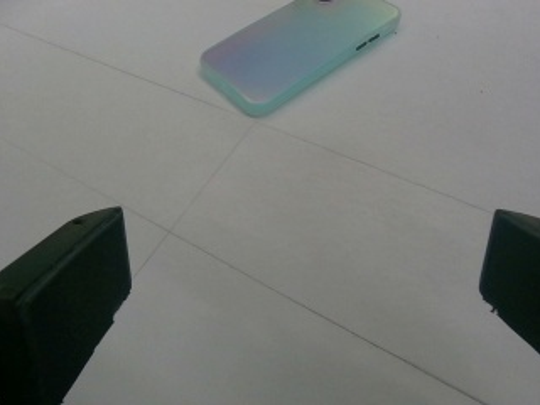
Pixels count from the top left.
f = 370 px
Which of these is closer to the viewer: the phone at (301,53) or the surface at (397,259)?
the surface at (397,259)
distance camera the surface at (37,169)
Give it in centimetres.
roughly 24.1 centimetres
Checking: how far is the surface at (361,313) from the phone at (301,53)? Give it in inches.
roughly 7.3 inches
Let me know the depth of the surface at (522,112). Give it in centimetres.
roughly 23.1 centimetres
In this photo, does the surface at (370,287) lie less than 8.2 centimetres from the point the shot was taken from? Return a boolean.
false
